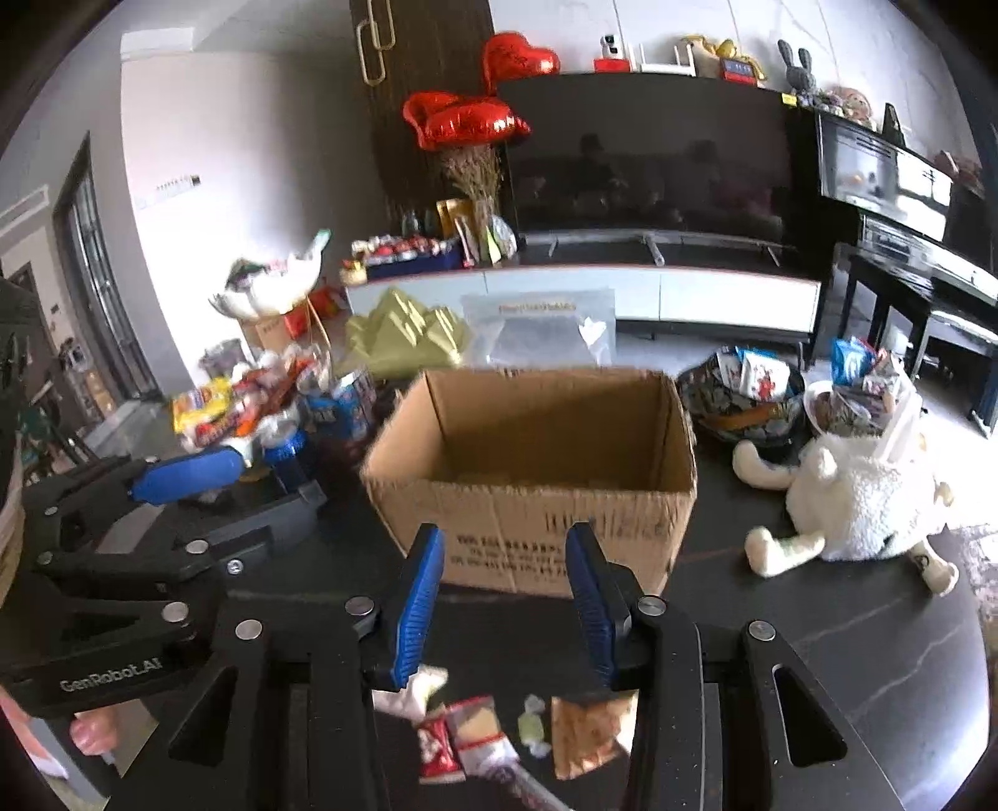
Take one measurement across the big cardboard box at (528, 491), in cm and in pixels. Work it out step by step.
Physical size ~ 20.2 cm
Edges: (527, 371), (530, 593)
Size in pixels = sqrt((530 - 527)**2 + (593 - 371)**2) = 222 px
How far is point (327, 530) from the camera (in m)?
0.423
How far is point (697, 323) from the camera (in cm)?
126.8
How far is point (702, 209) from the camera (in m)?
1.228
